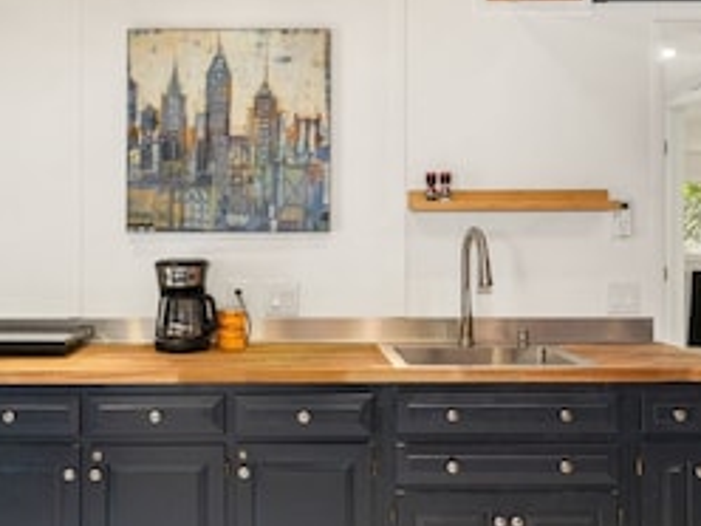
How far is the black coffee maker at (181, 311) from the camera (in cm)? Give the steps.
Edge pixels: (185, 258), (185, 353)
Real size ≈ 36.5 cm
Size in pixels = 353 - 258 = 95 px
Focal length ≈ 900 px
Distance from the camera = focal length * real size / size in pixels = 900 * 36.5 / 95 = 345.8 cm
